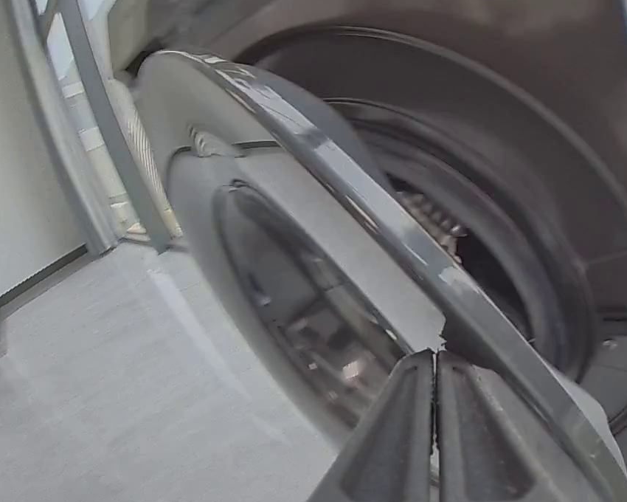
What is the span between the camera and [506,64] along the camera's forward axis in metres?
0.14

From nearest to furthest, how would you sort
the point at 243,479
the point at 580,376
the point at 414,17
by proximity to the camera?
1. the point at 414,17
2. the point at 580,376
3. the point at 243,479

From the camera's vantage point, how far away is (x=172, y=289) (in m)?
2.00

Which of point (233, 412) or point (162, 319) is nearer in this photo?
point (233, 412)

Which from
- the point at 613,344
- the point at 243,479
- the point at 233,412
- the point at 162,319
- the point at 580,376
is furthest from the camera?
the point at 162,319

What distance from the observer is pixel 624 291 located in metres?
0.17

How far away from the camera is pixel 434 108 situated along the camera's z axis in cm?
18.9

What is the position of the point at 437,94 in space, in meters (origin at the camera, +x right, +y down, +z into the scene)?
(0.063, -0.081, 0.182)

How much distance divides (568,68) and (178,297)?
1.91 metres

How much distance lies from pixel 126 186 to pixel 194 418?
1833 millimetres

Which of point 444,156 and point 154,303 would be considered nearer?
point 444,156

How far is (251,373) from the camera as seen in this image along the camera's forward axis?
1132 mm

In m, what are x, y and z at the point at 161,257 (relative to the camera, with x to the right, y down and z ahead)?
(-0.998, 0.067, 2.596)

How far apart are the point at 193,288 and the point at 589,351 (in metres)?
1.84

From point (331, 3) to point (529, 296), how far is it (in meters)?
0.22

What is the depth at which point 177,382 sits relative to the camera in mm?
1242

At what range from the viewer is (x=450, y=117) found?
0.609 feet

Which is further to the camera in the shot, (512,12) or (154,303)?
(154,303)

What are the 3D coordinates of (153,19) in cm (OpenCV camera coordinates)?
(-15.7, -19.6, 30.9)

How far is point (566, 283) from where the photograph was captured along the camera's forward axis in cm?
19.9

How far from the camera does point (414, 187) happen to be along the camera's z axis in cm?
23.0

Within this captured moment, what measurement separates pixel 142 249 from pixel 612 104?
3227mm

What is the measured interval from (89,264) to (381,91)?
3.68 metres
